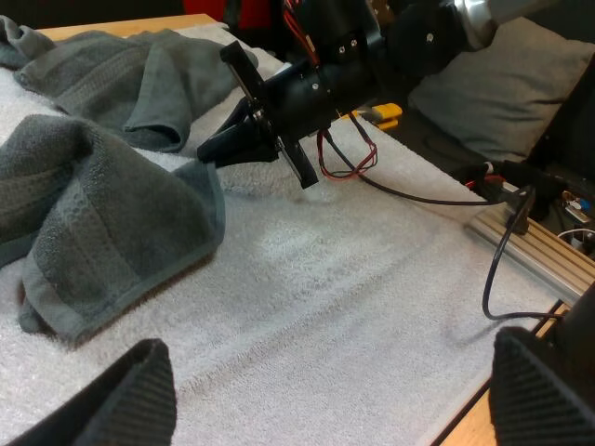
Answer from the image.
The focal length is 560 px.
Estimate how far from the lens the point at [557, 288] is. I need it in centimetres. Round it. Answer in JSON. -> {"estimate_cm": 59}
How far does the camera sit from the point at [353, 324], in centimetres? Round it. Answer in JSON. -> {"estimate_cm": 50}
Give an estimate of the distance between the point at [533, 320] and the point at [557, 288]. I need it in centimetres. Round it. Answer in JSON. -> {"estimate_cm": 6}
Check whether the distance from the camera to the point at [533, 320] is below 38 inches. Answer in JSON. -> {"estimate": true}
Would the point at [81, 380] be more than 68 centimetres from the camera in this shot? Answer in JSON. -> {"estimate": false}
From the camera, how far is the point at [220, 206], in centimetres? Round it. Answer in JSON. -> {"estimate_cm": 52}
